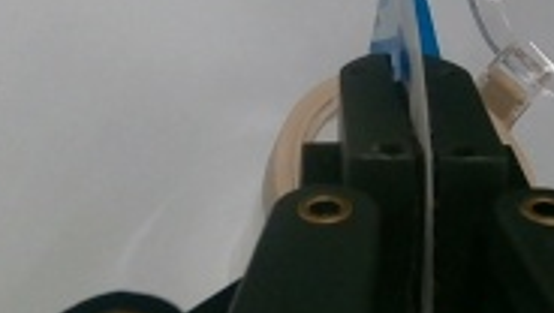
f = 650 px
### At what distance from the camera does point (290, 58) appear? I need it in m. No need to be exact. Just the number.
0.31

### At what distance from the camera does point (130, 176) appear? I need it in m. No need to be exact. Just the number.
0.27

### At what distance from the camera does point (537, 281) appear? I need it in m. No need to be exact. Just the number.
0.06

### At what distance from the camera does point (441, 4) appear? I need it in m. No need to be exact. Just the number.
0.35

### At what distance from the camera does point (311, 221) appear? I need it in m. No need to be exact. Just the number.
0.08

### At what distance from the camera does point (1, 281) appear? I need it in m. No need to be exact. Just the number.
0.24

